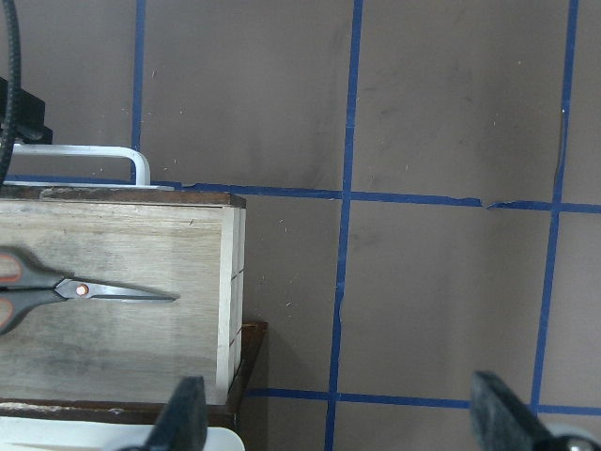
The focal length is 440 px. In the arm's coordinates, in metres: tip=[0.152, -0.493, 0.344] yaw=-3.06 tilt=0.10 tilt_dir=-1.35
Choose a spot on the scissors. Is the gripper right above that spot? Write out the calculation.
Scissors: pixel (30, 286)
Going straight down, the gripper lands at: (320, 273)
Offset right in the picture ≈ -0.235 m
Offset up in the picture ≈ 0.013 m (as if seen from straight overhead; perspective puts the point's pixel below the landing spot)
Picture right, in the arm's axes = (cos(yaw), sin(yaw)) = (cos(-3.06), sin(-3.06)) = (-0.997, -0.082)
Picture up, in the arm's axes = (-sin(yaw), cos(yaw)) = (0.082, -0.997)
Move = offset right * picture right + offset up * picture up = -0.235 * (-0.997, -0.082) + 0.013 * (0.082, -0.997) = (0.235, 0.006) m
New position = tip + move = (0.152, -0.493) + (0.235, 0.006) = (0.387, -0.487) m
Distance to move = sqrt(0.235^2 + 0.006^2) = 0.235 m
Lined up (within 0.02 m)? 0.235 >= 0.02, so no
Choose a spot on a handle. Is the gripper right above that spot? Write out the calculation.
Handle: pixel (17, 303)
Going straight down, the gripper lands at: (320, 273)
Offset right in the picture ≈ -0.241 m
Offset up in the picture ≈ 0.001 m
Picture right, in the arm's axes = (cos(yaw), sin(yaw)) = (cos(-3.06), sin(-3.06)) = (-0.997, -0.082)
Picture up, in the arm's axes = (-sin(yaw), cos(yaw)) = (0.082, -0.997)
Move = offset right * picture right + offset up * picture up = -0.241 * (-0.997, -0.082) + 0.001 * (0.082, -0.997) = (0.240, 0.019) m
New position = tip + move = (0.152, -0.493) + (0.240, 0.019) = (0.392, -0.474) m
Distance to move = sqrt(0.240^2 + 0.019^2) = 0.241 m
Lined up (within 0.02 m)? 0.241 >= 0.02, so no
